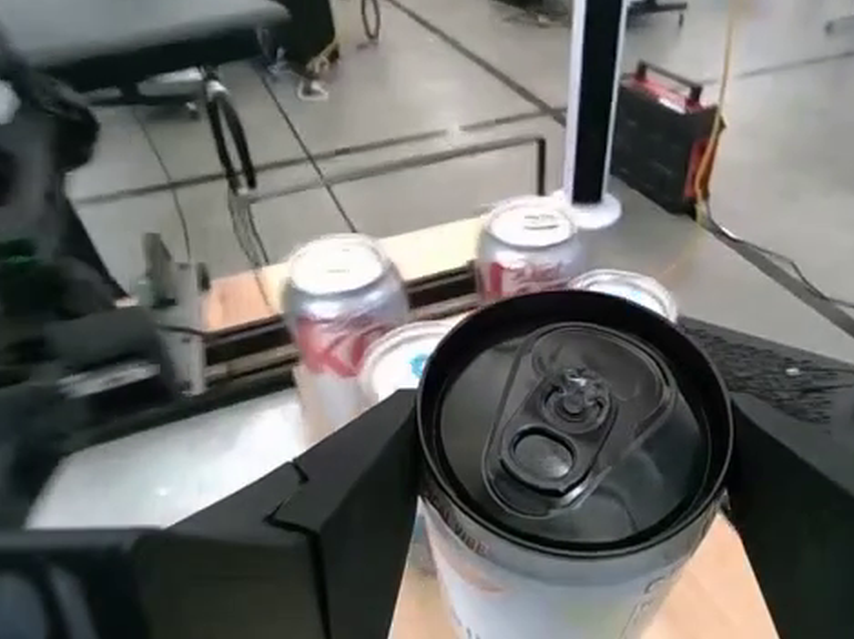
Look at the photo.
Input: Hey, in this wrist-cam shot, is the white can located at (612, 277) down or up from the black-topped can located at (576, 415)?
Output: up
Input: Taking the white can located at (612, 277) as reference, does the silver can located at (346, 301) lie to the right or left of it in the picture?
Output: left
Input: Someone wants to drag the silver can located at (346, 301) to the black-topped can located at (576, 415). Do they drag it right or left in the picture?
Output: right
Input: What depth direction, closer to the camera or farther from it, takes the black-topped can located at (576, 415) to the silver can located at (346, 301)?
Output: farther
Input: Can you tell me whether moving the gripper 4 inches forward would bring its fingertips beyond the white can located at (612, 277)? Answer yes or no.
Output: No
